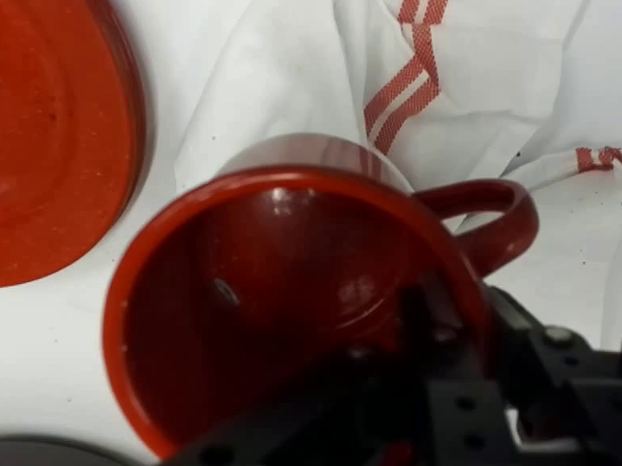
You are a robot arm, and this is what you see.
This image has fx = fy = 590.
The distance between the camera and the towel at (x=486, y=68) comes out to 0.312 m.
The camera is separated from the spot at (x=250, y=59) by 0.308 m.
The camera sees the spot at (x=181, y=139) at a depth of 0.373 m.
The camera is separated from the spot at (x=311, y=208) by 0.204 m.
The range from the camera to the spot at (x=434, y=316) is 0.138 m.
